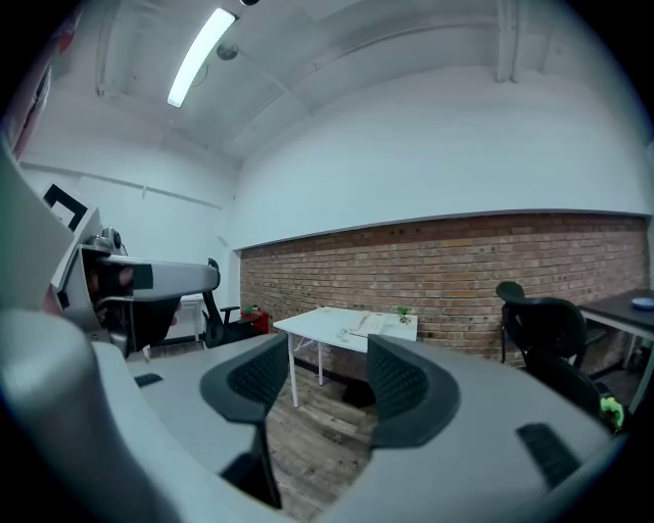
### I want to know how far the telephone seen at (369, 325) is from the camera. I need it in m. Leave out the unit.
0.75

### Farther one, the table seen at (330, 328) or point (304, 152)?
point (304, 152)

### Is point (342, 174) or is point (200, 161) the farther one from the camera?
point (200, 161)

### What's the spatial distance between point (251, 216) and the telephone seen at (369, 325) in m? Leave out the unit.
1.98

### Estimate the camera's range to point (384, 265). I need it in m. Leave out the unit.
1.13

